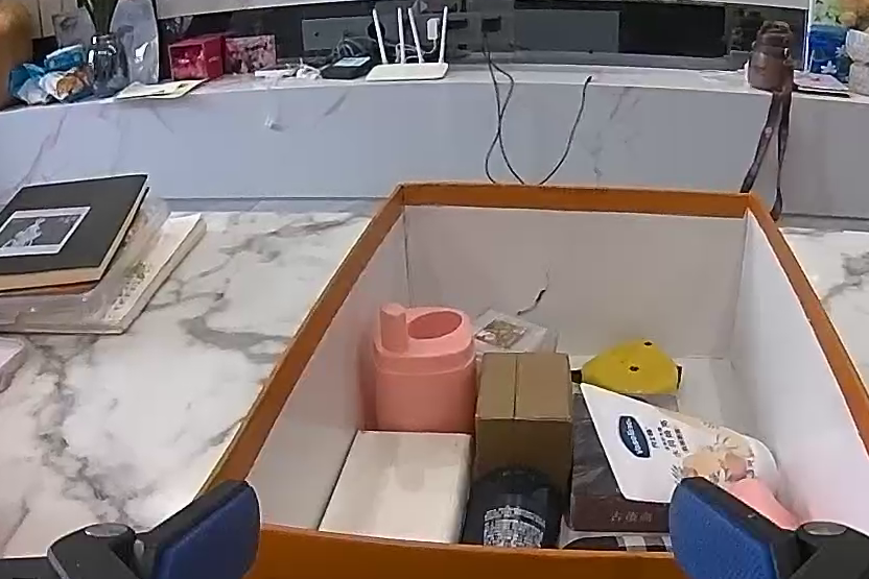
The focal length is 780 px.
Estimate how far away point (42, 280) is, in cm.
53.4
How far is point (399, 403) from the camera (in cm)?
38.0
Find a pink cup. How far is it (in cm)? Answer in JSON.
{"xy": [422, 364], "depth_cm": 37.1}
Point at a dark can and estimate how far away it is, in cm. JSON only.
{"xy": [510, 505], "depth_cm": 33.1}
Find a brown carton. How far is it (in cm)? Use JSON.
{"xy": [521, 407], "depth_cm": 34.8}
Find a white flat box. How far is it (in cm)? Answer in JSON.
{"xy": [397, 485], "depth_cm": 35.0}
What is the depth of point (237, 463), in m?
0.24
